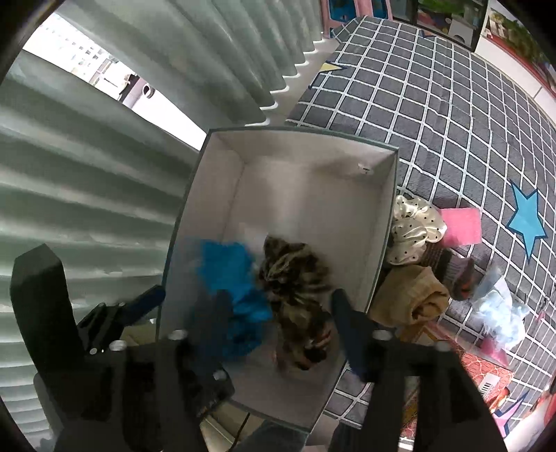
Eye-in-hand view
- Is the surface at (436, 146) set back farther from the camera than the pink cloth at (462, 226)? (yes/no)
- yes
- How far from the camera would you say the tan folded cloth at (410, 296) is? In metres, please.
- ~0.165 m
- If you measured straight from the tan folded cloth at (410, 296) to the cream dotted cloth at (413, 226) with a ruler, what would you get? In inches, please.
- ~2.8 in
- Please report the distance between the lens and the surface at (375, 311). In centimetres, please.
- ~20.9 cm
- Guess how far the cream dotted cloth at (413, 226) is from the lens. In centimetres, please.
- ~18.8 cm
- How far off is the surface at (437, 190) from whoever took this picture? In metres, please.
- ~0.223 m
